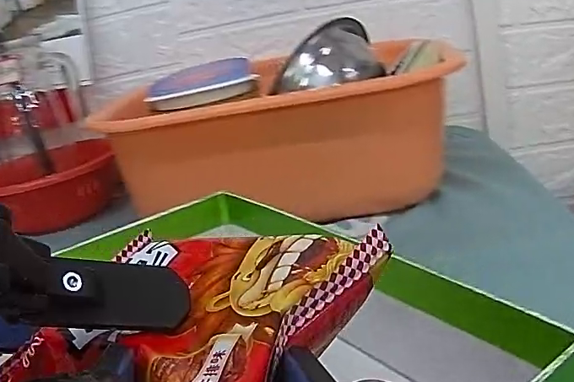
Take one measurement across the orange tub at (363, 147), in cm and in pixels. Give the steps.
Actual size ≈ 27.0 cm
Opposite edges: (122, 173), (443, 123)
Apparent size = √((443 - 122)² + (173 - 123)²) = 325 px
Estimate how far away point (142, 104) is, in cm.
64.3
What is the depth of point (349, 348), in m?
0.33
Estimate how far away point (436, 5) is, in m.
0.66
